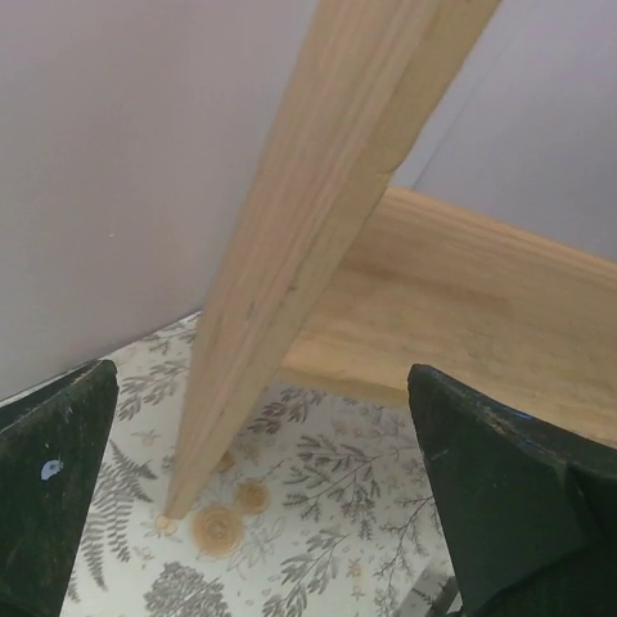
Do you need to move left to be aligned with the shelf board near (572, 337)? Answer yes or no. no
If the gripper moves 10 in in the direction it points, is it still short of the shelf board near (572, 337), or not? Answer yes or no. no
